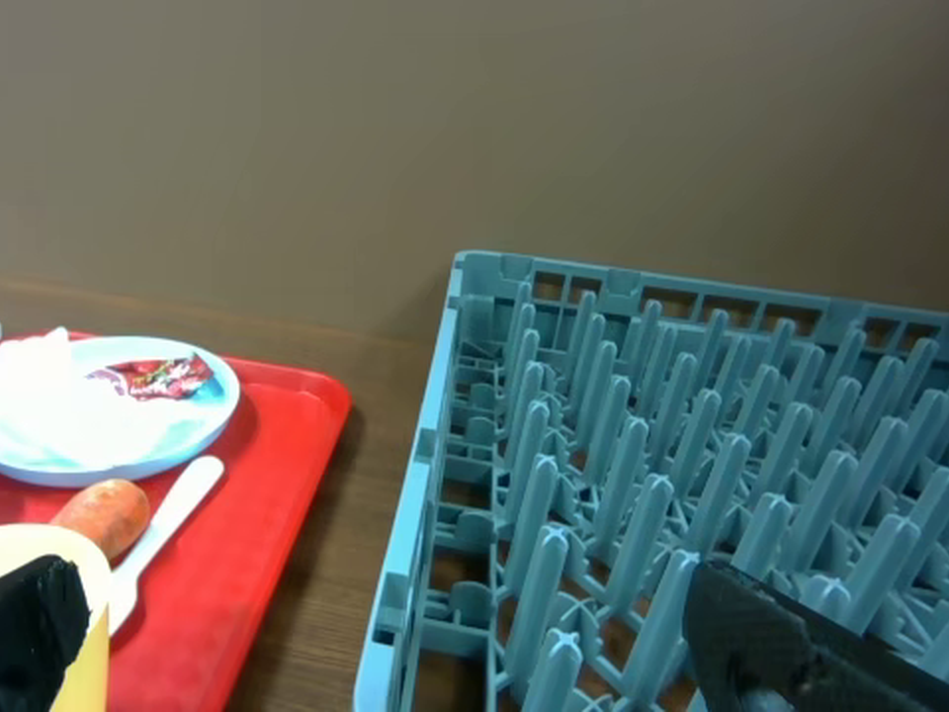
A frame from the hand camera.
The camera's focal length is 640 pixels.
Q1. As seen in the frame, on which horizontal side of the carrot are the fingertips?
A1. right

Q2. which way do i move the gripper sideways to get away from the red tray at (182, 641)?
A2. right

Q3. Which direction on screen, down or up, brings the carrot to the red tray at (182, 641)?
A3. down

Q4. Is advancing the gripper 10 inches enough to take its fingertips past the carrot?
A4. yes

